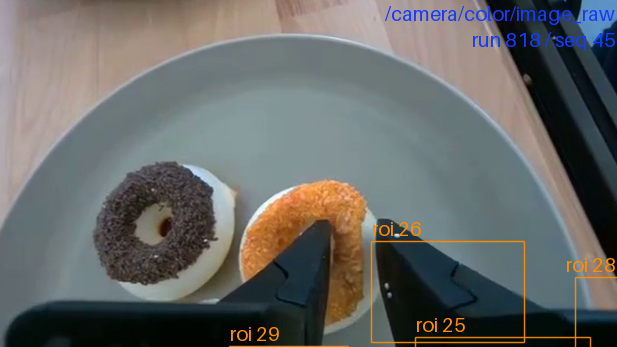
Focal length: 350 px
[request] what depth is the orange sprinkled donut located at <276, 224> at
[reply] 10.4 cm.
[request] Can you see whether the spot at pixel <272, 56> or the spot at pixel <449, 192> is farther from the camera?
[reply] The spot at pixel <272, 56>.
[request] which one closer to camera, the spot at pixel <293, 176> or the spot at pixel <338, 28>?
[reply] The spot at pixel <293, 176>.
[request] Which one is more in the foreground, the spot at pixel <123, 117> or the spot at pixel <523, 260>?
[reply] The spot at pixel <523, 260>.
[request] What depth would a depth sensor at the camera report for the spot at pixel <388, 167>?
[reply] 13.1 cm.
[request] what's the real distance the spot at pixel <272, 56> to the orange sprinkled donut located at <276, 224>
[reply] 7.4 cm.
